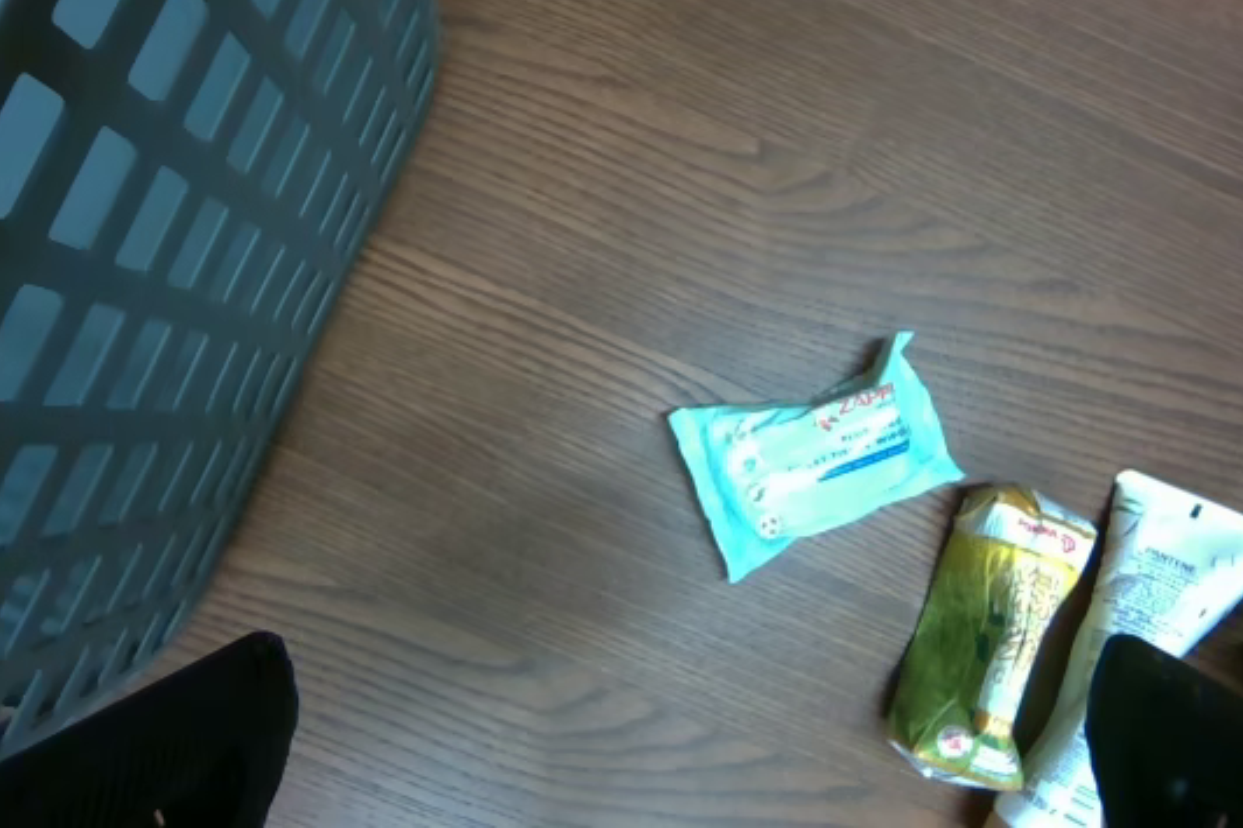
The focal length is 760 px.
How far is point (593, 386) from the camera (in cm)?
37.3
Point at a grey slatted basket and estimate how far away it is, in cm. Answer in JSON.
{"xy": [176, 127], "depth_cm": 17.7}
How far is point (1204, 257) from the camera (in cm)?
40.8
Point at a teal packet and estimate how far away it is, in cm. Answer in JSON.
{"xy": [798, 467], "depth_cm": 34.9}
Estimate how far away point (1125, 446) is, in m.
0.397
